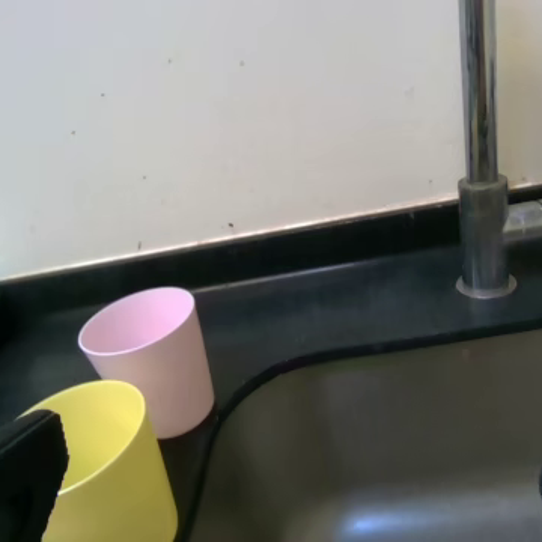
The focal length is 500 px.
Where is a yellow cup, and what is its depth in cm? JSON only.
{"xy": [113, 505], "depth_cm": 20.7}
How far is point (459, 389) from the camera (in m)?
0.39
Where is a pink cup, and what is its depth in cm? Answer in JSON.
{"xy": [152, 356], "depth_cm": 29.7}
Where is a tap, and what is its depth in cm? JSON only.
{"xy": [497, 225], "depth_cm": 38.2}
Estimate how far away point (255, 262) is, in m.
0.51
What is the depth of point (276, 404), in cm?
37.8
